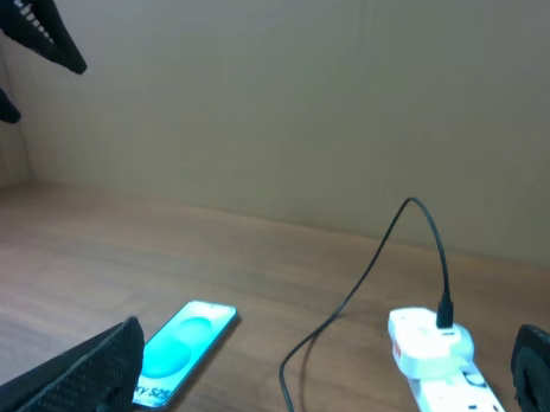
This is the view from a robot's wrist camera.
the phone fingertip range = 357 millimeters
